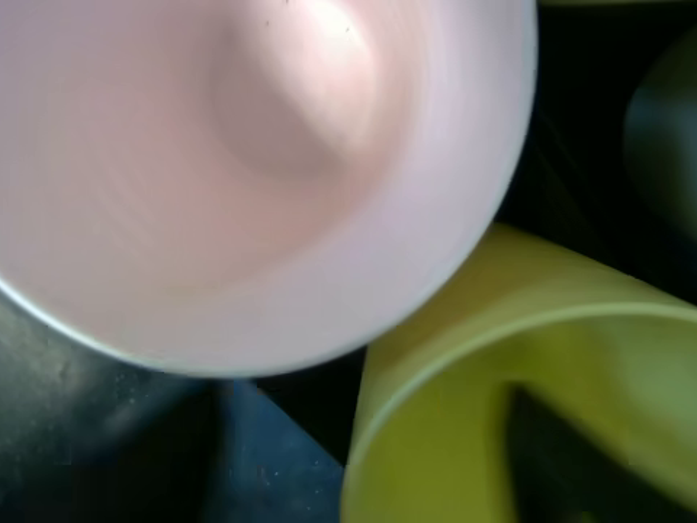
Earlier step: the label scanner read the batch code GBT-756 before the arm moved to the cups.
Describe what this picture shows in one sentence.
A close-up view shows a pale pinkish-white cup or bowl seen from above beside a yellow cup lying at an angle, with dark surfaces around them and blurry dark shapes at the bottom edge.
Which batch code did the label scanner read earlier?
The label scanner read batch code GBT-756.
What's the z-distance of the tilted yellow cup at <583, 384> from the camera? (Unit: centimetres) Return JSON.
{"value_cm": 11.7}
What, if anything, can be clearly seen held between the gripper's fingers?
Nothing clearly visible
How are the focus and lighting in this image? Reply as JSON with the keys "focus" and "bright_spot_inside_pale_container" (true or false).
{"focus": "soft and blurry", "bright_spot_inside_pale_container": true}
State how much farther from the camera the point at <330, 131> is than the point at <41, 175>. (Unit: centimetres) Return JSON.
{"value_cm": 6.4}
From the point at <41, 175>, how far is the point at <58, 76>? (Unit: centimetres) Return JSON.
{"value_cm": 1.8}
